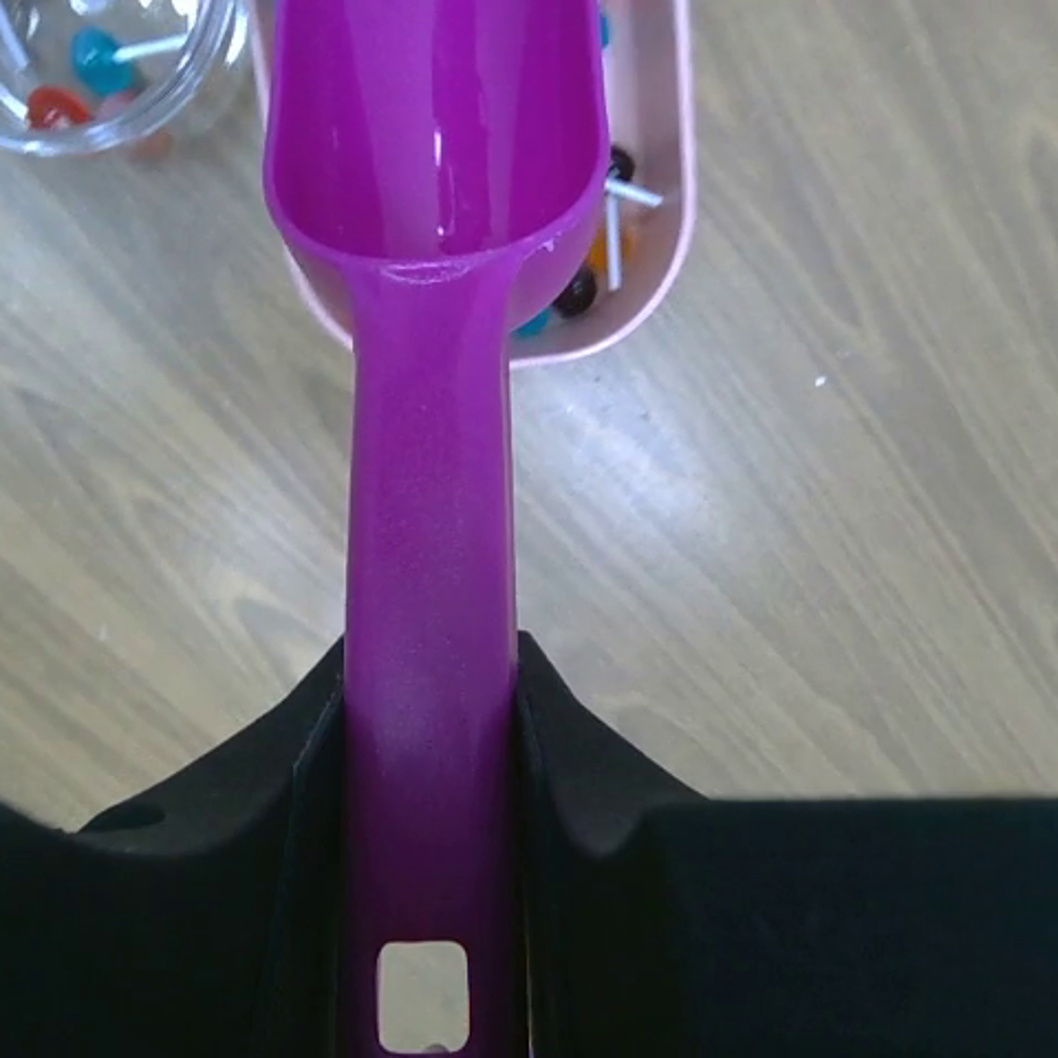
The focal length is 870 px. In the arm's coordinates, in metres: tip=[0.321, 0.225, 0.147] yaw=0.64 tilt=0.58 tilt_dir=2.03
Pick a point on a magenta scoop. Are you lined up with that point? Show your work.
Magenta scoop: pixel (439, 142)
Going straight down, the gripper lands at: (438, 648)
Error right in the picture ≈ 0.005 m
Error up in the picture ≈ 0.084 m
Picture right, in the arm's axes = (cos(yaw), sin(yaw)) = (cos(0.64), sin(0.64)) = (0.802, 0.597)
Picture up, in the arm's axes = (-sin(yaw), cos(yaw)) = (-0.597, 0.802)
Move = error right · picture right + error up · picture up = 0.005 · (0.802, 0.597) + 0.084 · (-0.597, 0.802) = (-0.046, 0.070) m
Target = tip + move = (0.321, 0.225) + (-0.046, 0.070) = (0.275, 0.295) m
Distance to move = √((-0.046)² + 0.070²) = 0.084 m
Lined up (within 0.02 m)? 0.084 ≥ 0.02, so no
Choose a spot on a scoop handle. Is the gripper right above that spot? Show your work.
Scoop handle: pixel (430, 616)
Going straight down, the gripper lands at: (438, 648)
Error right in the picture ≈ -0.003 m
Error up in the picture ≈ 0.021 m
Picture right, in the arm's axes = (cos(yaw), sin(yaw)) = (cos(0.64), sin(0.64)) = (0.802, 0.597)
Picture up, in the arm's axes = (-sin(yaw), cos(yaw)) = (-0.597, 0.802)
Move = error right · picture right + error up · picture up = -0.003 · (0.802, 0.597) + 0.021 · (-0.597, 0.802) = (-0.015, 0.015) m
Target = tip + move = (0.321, 0.225) + (-0.015, 0.015) = (0.306, 0.240) m
Distance to move = √((-0.015)² + 0.015²) = 0.021 m
Lined up (within 0.02 m)? 0.021 ≥ 0.02, so no
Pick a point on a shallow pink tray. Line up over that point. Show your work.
Shallow pink tray: pixel (646, 56)
Going straight down, the gripper lands at: (438, 648)
Error right in the picture ≈ 0.069 m
Error up in the picture ≈ 0.117 m
Picture right, in the arm's axes = (cos(yaw), sin(yaw)) = (cos(0.64), sin(0.64)) = (0.802, 0.597)
Picture up, in the arm's axes = (-sin(yaw), cos(yaw)) = (-0.597, 0.802)
Move = error right · picture right + error up · picture up = 0.069 · (0.802, 0.597) + 0.117 · (-0.597, 0.802) = (-0.015, 0.135) m
Target = tip + move = (0.321, 0.225) + (-0.015, 0.135) = (0.306, 0.360) m
Distance to move = √((-0.015)² + 0.135²) = 0.136 m
Already lined up (within 0.02 m)? 0.136 ≥ 0.02, so no
